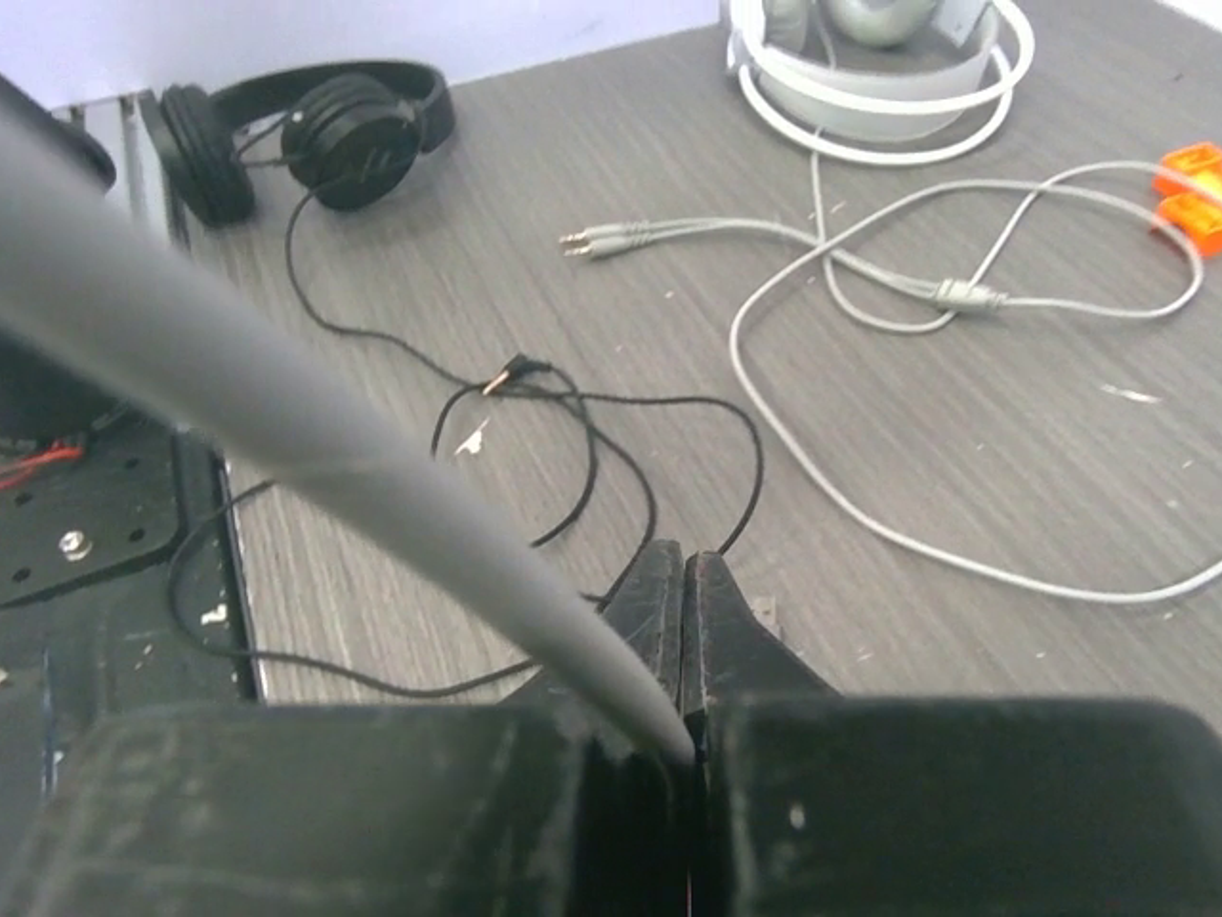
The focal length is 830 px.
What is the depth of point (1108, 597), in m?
0.295
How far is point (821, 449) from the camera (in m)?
0.353
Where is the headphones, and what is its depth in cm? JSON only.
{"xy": [367, 109], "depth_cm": 42.3}
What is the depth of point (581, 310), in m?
0.412
